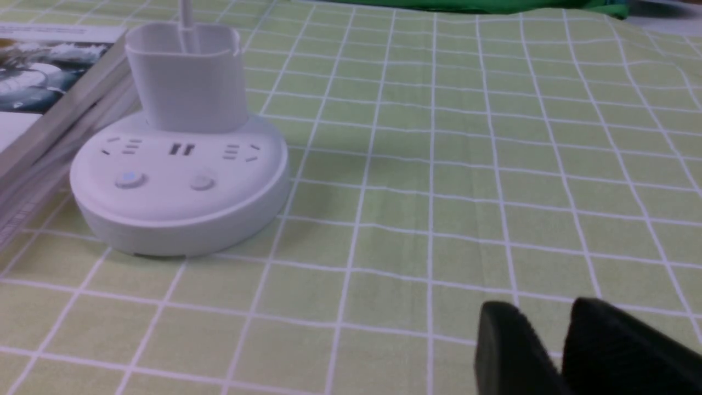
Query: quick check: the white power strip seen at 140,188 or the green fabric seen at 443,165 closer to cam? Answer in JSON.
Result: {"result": "white power strip"}
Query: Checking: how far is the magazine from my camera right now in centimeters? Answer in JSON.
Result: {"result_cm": 37.0}
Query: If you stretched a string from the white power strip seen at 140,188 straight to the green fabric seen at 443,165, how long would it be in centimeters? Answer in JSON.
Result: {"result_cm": 20.7}
